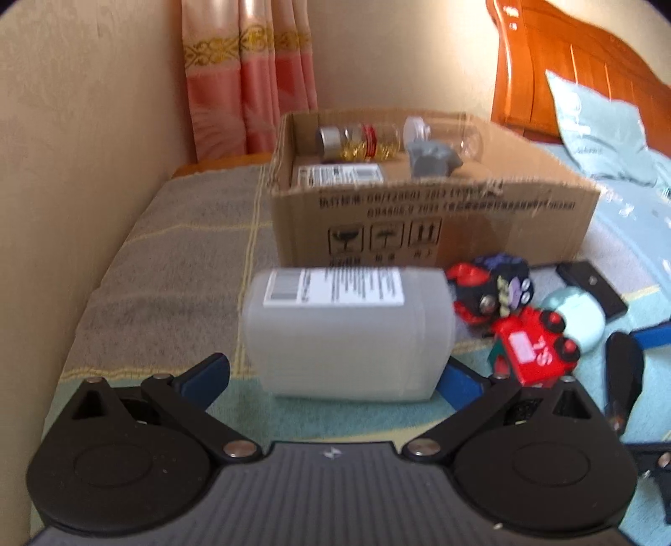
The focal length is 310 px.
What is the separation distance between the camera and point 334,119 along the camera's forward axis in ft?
1.135

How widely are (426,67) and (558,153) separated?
560mm

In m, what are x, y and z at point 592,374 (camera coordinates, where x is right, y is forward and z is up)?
(0.171, 0.145, -0.061)

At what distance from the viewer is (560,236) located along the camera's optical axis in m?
0.195

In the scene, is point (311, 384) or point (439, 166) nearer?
point (311, 384)

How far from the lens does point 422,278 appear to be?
12.4 cm

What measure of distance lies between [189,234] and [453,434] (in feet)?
0.862

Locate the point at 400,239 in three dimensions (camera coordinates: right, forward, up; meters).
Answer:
(0.040, 0.180, 0.025)

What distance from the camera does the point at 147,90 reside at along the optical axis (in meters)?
0.308

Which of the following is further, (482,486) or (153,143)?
(153,143)

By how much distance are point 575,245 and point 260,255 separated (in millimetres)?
264

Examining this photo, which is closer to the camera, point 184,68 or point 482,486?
point 482,486

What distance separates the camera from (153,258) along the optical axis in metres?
0.234

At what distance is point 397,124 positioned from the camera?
35.4 centimetres

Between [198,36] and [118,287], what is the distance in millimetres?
420

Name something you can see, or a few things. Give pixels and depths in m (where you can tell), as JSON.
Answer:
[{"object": "translucent white bottle", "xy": [348, 336], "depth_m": 0.113}, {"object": "wooden headboard", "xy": [566, 63]}]

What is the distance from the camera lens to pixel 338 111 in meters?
0.342

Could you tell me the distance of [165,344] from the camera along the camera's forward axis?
6.91 inches
